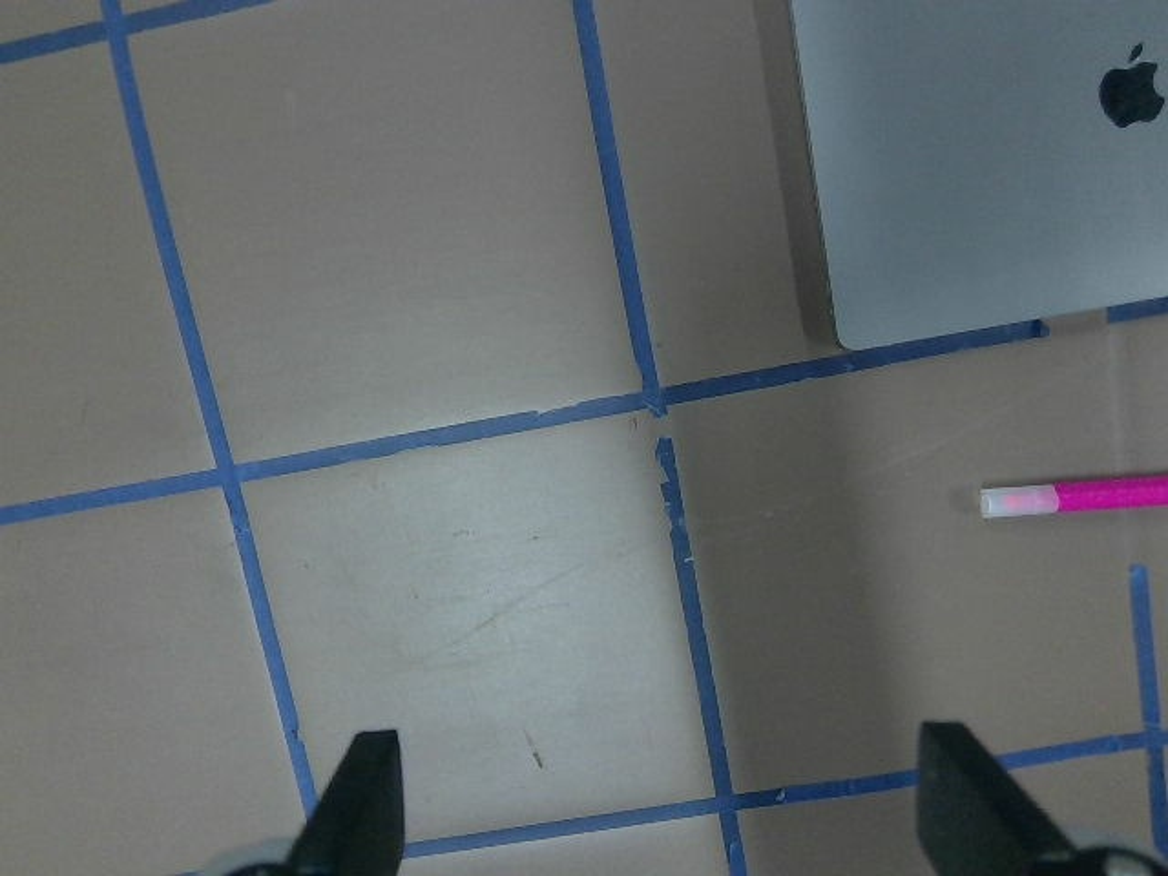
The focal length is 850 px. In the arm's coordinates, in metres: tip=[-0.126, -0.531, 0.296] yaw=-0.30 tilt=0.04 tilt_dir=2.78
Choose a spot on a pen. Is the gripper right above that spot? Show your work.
Pen: at (1114, 493)
Where the gripper would land: (638, 484)
Offset right in the picture ≈ 0.247 m
Offset up in the picture ≈ -0.006 m
Picture right, in the arm's axes = (cos(yaw), sin(yaw)) = (cos(-0.30), sin(-0.30)) = (0.955, -0.296)
Picture up, in the arm's axes = (-sin(yaw), cos(yaw)) = (0.296, 0.955)
Move = offset right × picture right + offset up × picture up = 0.247 × (0.955, -0.296) + (-0.006) × (0.296, 0.955) = (0.234, -0.079) m
Goal = tip + move = (-0.126, -0.531) + (0.234, -0.079) = (0.108, -0.610) m
Length of the move = √(0.234² + (-0.079)²) = 0.247 m
Lined up (within 0.02 m)? 0.247 ≥ 0.02, so no
